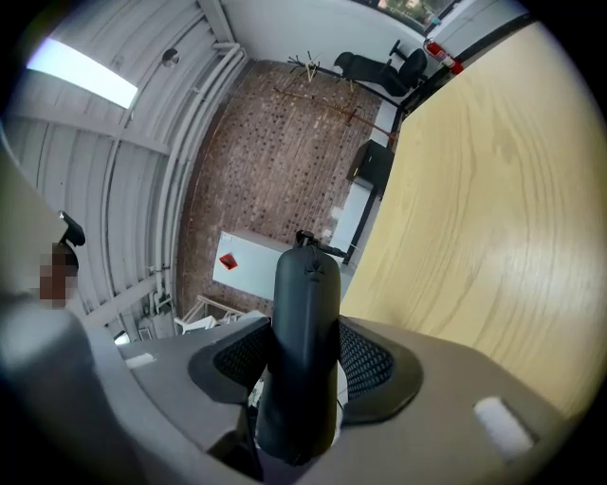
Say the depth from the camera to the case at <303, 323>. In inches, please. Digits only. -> 3.2
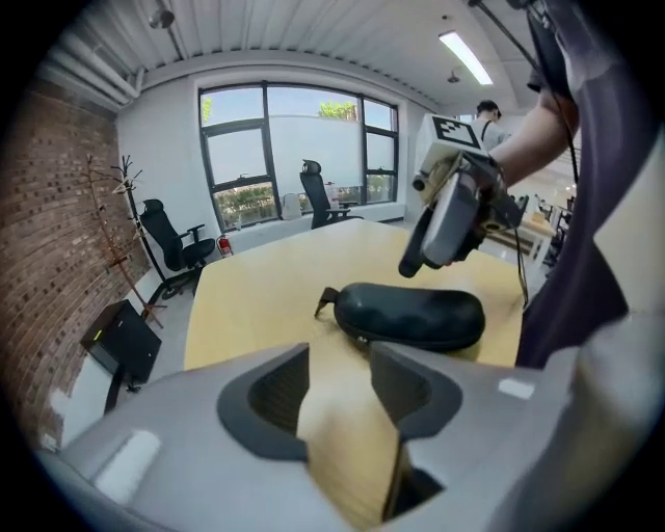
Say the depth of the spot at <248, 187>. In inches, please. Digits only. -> 74.5
